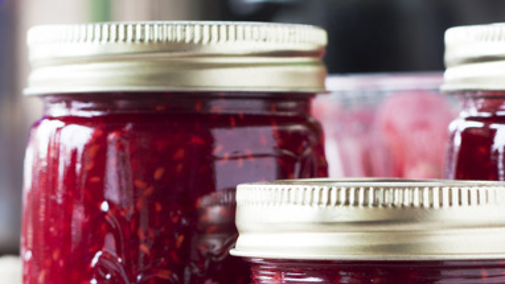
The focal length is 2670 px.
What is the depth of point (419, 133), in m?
0.736
